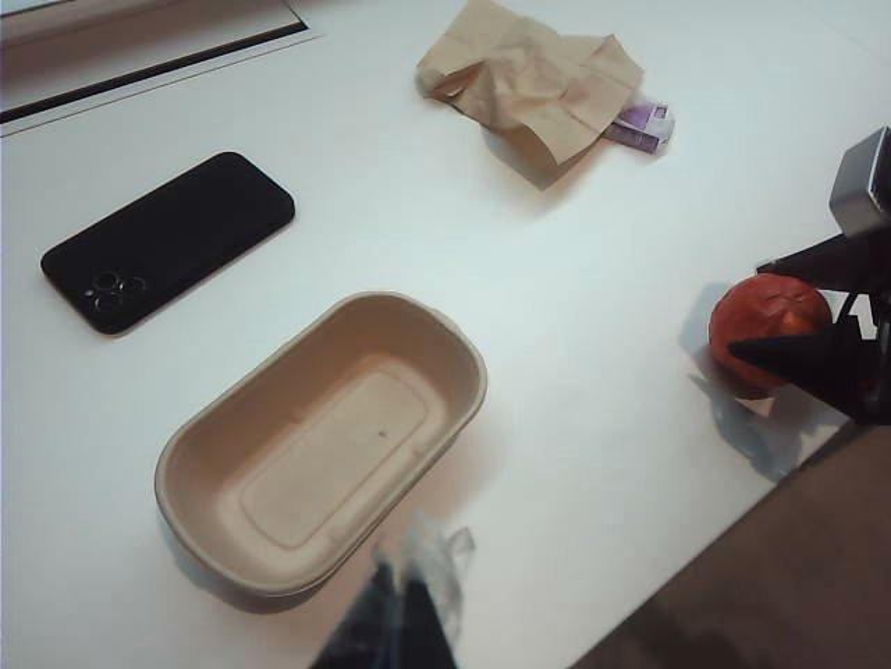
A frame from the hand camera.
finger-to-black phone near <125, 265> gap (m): 0.41
